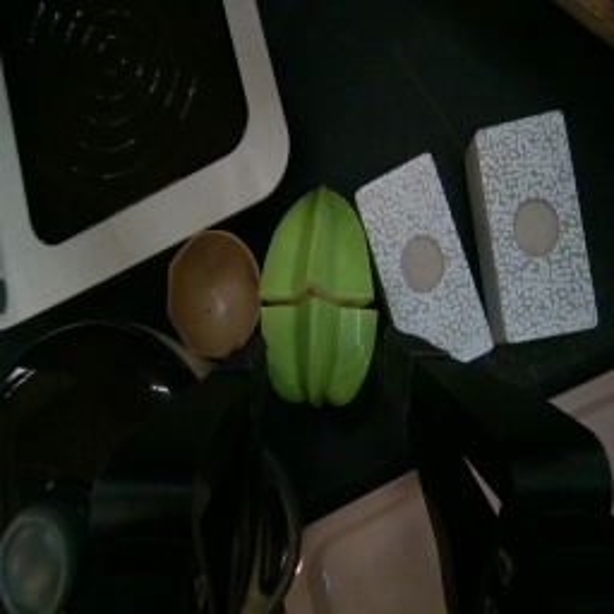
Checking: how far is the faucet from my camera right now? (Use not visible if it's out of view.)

not visible

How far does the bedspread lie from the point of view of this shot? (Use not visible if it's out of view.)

not visible

Check if the point at (101, 492) is closer to camera than the point at (329, 39).

yes

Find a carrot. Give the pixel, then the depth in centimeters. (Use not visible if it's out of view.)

not visible

